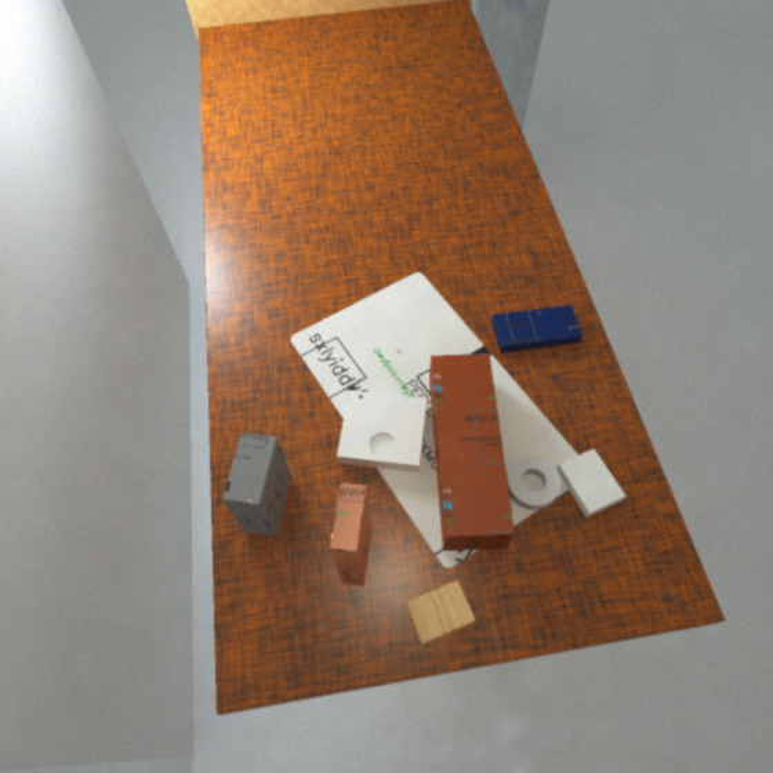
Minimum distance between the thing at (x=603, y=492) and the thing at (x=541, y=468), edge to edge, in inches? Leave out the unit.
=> 0.3
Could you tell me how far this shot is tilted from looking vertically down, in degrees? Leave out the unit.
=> 30
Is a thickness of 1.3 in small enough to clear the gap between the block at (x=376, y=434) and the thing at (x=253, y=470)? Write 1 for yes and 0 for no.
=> 1
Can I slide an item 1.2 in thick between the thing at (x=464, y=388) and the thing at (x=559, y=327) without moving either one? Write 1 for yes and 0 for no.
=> 1
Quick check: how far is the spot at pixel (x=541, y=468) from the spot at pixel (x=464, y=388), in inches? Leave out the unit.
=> 5.8
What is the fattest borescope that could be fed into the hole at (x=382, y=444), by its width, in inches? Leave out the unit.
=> 1.4
